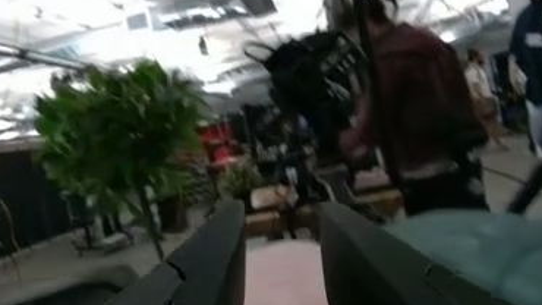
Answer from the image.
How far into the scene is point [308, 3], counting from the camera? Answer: 4.63 m, roughly.
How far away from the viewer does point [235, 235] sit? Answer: Its depth is about 0.09 m.
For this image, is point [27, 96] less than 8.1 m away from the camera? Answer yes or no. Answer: Yes.
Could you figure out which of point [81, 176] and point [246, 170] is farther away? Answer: Probably point [246, 170].
